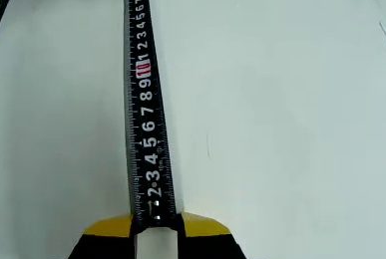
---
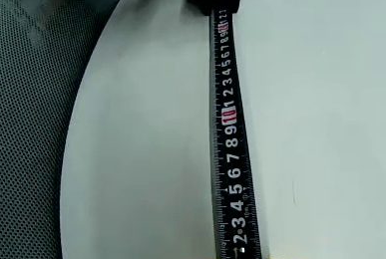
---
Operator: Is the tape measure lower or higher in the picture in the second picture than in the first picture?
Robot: Lower.
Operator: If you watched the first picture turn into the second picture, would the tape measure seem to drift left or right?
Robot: Right.
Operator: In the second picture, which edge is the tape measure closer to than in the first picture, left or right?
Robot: Right.
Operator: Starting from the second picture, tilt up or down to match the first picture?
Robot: Down.
